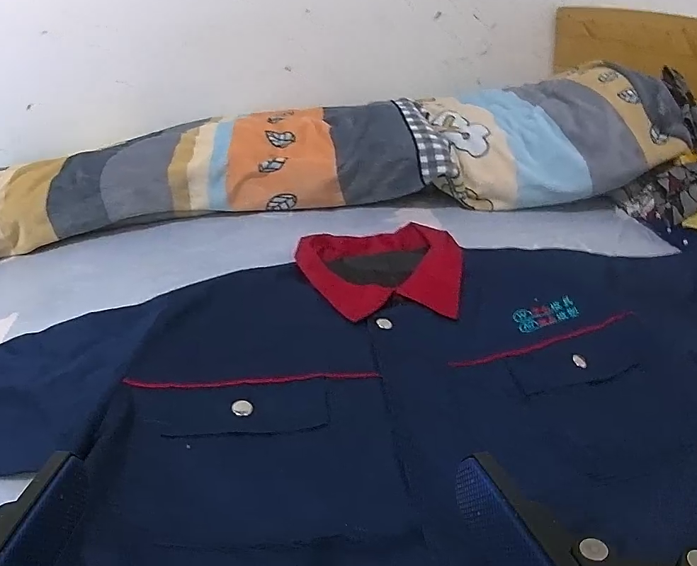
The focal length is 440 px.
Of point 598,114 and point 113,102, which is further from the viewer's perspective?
point 113,102

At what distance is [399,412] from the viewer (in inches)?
11.51

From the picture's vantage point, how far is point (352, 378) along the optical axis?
0.324 meters

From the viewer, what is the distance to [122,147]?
662mm

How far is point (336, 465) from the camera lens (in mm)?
250

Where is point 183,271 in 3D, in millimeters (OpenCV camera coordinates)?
(-209, -17, 527)

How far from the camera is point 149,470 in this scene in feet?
0.781

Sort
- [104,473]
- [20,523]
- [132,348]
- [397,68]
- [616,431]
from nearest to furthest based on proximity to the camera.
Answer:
1. [20,523]
2. [104,473]
3. [616,431]
4. [132,348]
5. [397,68]

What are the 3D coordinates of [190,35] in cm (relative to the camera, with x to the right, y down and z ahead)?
(-38.3, -66.9, 96.7)

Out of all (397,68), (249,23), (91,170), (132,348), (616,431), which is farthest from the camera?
(397,68)

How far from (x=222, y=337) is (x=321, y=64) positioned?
95.7cm

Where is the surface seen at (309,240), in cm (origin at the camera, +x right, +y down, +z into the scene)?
(-4.6, -5.0, 51.4)

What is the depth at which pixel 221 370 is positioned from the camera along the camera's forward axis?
336mm

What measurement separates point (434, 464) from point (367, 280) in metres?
0.234

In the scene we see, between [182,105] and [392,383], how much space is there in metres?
1.038

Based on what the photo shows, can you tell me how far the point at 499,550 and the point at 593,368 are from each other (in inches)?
11.40

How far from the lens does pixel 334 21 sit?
1.030 metres

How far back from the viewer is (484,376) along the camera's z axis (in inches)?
12.69

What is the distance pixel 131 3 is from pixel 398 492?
1230 mm

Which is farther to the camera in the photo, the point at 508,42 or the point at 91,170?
the point at 508,42

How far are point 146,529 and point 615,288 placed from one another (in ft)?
1.580

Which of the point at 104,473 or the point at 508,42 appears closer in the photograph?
the point at 104,473

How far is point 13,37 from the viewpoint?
812 mm
